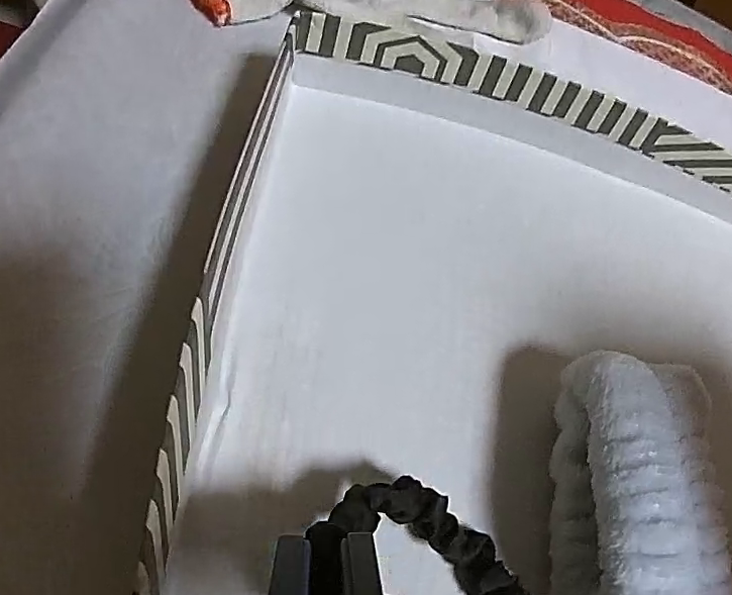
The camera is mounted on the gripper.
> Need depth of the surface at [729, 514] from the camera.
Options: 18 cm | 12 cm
18 cm
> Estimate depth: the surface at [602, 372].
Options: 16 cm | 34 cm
16 cm
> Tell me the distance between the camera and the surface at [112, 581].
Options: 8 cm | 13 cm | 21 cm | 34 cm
13 cm
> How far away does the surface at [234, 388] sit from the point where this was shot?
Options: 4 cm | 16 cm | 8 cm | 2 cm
16 cm
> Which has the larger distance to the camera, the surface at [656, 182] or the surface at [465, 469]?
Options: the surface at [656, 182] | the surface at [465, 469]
the surface at [656, 182]
